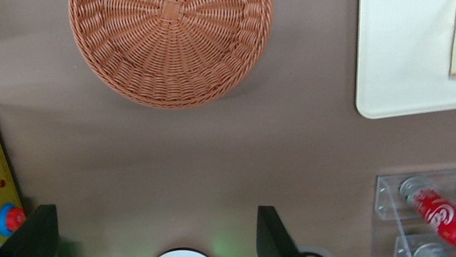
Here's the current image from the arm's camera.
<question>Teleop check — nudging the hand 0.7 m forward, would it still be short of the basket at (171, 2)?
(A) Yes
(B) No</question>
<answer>B</answer>
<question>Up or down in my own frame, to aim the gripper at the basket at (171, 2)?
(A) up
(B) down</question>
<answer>A</answer>
